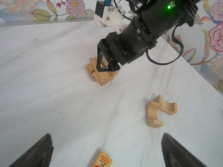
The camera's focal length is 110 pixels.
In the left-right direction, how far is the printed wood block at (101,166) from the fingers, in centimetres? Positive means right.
-1.0
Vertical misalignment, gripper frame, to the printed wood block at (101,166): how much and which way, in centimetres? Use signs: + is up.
-15.8
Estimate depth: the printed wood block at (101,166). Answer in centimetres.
21.9
